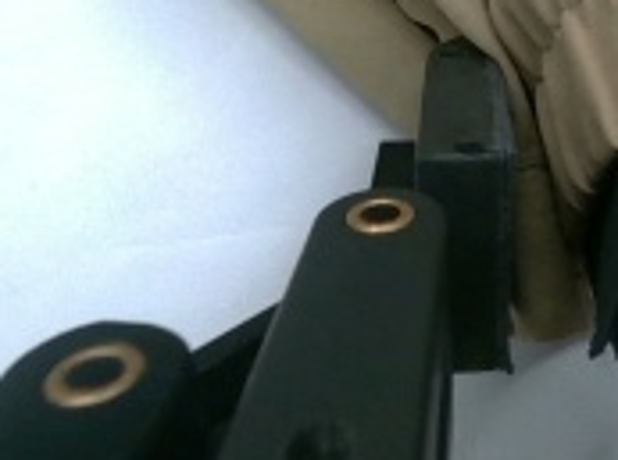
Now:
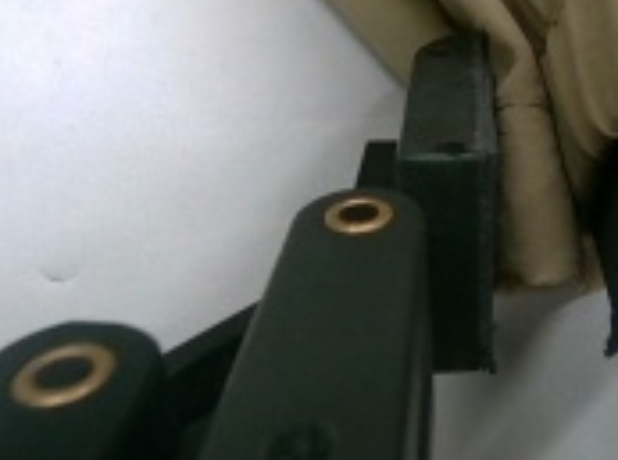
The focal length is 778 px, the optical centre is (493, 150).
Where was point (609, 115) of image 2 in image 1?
moved
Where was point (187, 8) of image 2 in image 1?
[68, 147]
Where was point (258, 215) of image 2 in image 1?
hidden
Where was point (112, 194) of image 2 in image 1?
out of view
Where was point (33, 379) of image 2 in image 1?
on the gripper
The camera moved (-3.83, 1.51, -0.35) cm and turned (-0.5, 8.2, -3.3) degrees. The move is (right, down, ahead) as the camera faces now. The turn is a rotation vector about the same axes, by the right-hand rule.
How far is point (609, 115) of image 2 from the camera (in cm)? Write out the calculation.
Match in image 1: it moved, so can't triangulate
Depth ≈ 9.1 cm
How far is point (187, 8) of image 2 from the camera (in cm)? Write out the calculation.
Match in image 1: (68, 147)
Lens distortion: small
Without the rotation = (68, 147) rotated by (0.5, -8.2, 3.3) degrees = (-89, 109)
Shift in x = -89 − 187 = -276 px
Pixels from centre = -89 − 493 = -582 px
Depth = (focal length × move right − pixels from centre × move ahead) ÷ shift = (778 × (-3.83) − (-582) × (-0.35)) ÷ (-276) = (-2979.74 − 203.7) ÷ (-276) = -3183.44 ÷ (-276) = 11.5 cm
